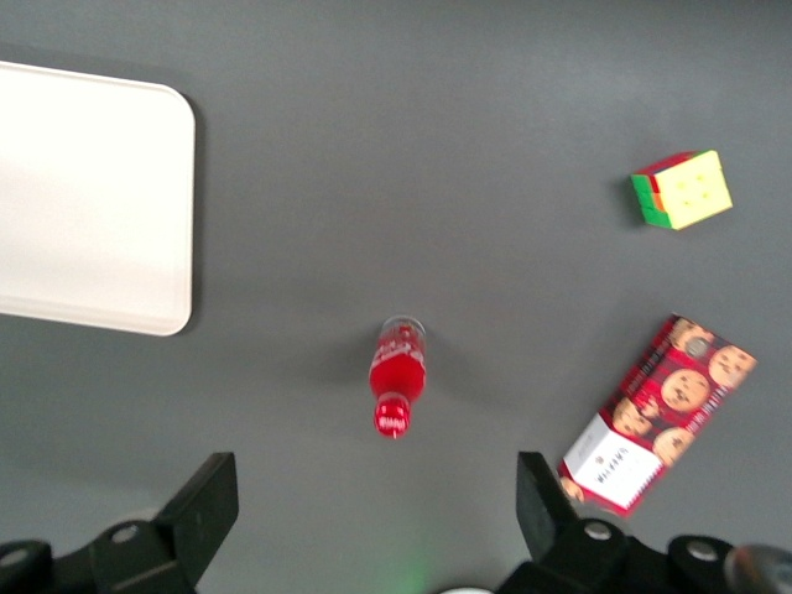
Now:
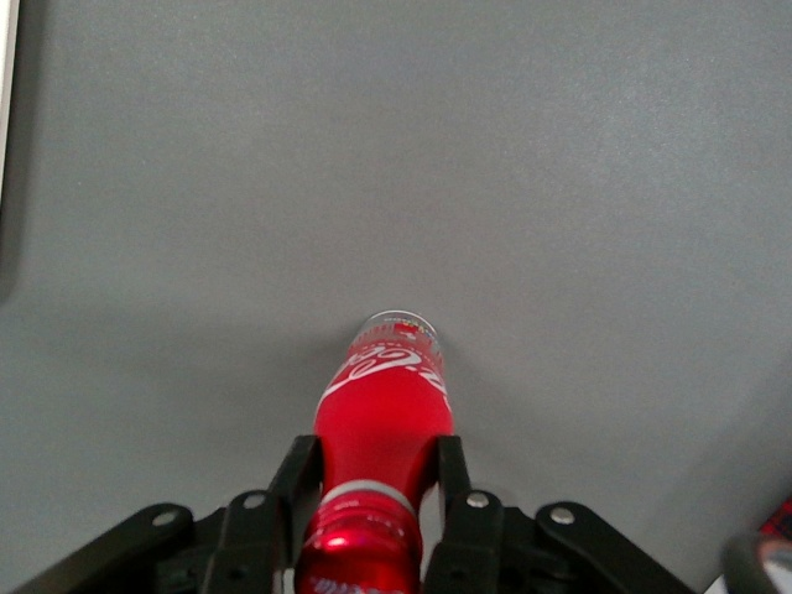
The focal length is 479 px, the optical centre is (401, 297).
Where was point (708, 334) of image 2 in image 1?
[560, 316]
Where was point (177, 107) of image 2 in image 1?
[273, 225]
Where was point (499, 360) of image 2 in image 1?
[451, 338]
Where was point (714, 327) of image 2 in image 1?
[563, 312]
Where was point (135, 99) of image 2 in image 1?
[251, 223]
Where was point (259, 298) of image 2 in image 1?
[324, 318]
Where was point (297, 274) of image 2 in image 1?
[342, 303]
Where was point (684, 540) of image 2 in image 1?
[559, 422]
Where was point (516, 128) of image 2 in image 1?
[449, 221]
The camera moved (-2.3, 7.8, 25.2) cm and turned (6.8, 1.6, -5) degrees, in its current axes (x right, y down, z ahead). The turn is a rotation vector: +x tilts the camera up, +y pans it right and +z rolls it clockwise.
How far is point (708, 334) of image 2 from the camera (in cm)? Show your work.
In image 1: (560, 316)
Lens distortion: small
Corrected for the turn = (560, 316) rotated by (-6.8, -1.6, 5) degrees = (543, 386)
Disparity in x = 543 - 708 = -165 px
Pixels from centre = 543 - 401 = 142 px
Depth = (focal length · move right - pixels from centre · move ahead) / disparity = (479 · (-2.3) - 142 · 25.2) / (-165) = (-1101.7 - 3578.4) / (-165) = -4680.1 / (-165) = 28.4 cm
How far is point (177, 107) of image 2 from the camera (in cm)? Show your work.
In image 1: (273, 225)
Lens distortion: small
Corrected for the turn = (273, 225) rotated by (-6.8, -1.6, 5) degrees = (264, 271)
Disparity in y = 271 - 107 = 164 px
Pixels from centre = 271 - 297 = -26 px
Depth = (focal length · move down - pixels from centre · move ahead) / disparity = (479 · 7.8 - (-26) · 25.2) / 164 = (3736.2 - (-655.2)) / 164 = 4391.4 / 164 = 26.8 cm
